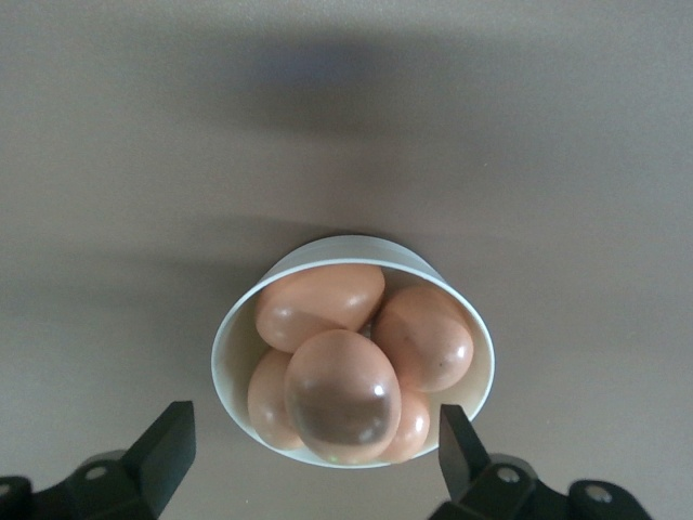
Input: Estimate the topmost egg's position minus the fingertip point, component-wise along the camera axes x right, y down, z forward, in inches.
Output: -0.2, -1.7, 0.2
